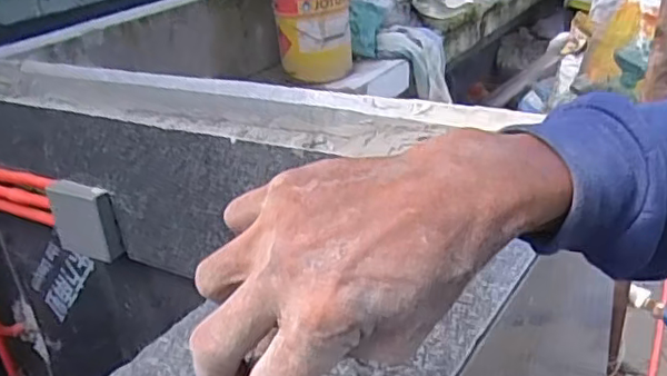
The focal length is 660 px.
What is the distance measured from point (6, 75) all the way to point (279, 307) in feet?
4.523

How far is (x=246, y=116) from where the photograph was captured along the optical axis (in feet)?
3.471

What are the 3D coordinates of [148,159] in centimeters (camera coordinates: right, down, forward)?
(-26.0, -4.0, 93.5)

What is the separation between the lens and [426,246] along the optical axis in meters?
0.262

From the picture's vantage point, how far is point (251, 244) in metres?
0.285

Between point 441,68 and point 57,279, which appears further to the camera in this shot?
point 441,68

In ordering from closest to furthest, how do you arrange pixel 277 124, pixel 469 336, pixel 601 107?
pixel 601 107
pixel 469 336
pixel 277 124

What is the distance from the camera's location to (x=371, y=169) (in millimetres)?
292

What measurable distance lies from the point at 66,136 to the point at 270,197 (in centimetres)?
85.7

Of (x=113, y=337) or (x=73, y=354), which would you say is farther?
(x=73, y=354)

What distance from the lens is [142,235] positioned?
3.392 ft

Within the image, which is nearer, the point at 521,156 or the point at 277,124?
the point at 521,156

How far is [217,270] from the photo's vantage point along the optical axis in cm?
29.0

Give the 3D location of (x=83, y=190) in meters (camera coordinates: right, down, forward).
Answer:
(-0.393, 0.004, 1.047)

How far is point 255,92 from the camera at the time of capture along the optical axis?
3.392ft

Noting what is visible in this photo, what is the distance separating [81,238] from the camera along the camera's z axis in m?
1.081

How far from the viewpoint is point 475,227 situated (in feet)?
0.885

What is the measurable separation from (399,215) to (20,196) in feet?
3.594

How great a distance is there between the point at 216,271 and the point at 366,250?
0.073 meters

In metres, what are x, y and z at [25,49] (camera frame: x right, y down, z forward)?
(-0.826, -0.370, 1.778)

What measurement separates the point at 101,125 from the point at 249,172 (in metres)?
0.287

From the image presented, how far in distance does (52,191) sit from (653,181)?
0.970 m

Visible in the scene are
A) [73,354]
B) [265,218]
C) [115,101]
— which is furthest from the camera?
[73,354]
